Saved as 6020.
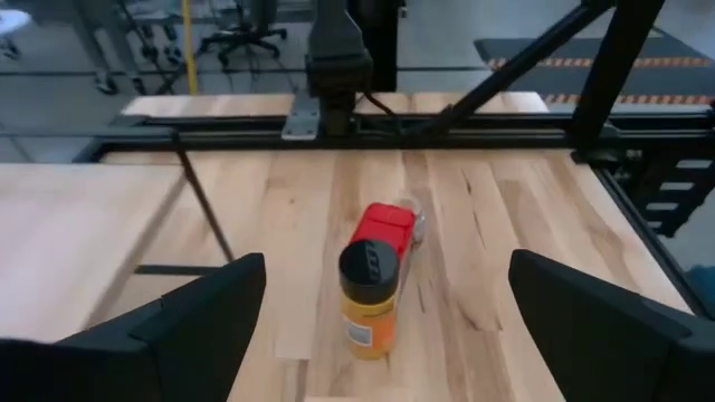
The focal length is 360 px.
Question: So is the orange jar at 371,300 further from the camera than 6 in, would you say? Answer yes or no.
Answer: Yes

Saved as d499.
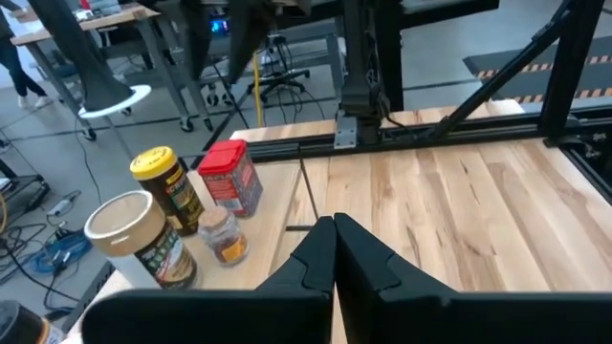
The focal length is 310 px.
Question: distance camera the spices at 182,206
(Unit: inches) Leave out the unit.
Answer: 14.3

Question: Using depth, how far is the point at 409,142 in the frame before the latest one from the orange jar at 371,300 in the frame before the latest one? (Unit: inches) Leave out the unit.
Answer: 13.5

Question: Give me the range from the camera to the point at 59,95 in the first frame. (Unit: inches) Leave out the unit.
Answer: 92.3

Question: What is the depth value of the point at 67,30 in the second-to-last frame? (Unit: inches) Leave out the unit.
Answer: 127.0

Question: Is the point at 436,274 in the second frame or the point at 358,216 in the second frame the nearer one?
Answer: point at 436,274 in the second frame

